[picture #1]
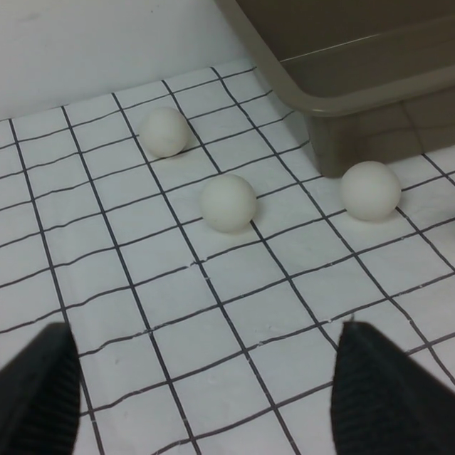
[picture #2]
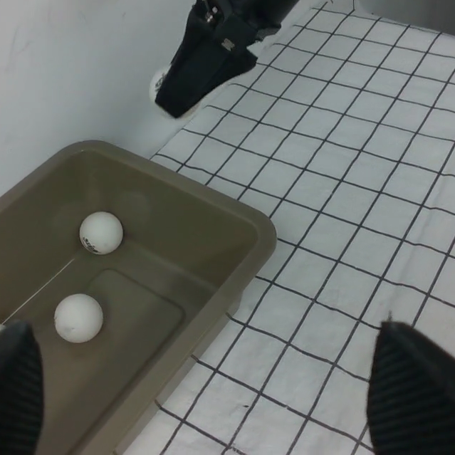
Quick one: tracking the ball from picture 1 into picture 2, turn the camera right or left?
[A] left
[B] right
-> A
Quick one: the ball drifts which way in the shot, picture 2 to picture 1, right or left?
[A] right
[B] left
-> A
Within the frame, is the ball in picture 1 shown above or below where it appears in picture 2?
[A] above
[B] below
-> A
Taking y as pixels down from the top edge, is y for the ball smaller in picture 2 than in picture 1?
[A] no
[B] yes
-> A
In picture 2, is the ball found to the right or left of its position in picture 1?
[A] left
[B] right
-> A
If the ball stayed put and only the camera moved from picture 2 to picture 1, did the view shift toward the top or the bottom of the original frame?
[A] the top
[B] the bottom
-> B
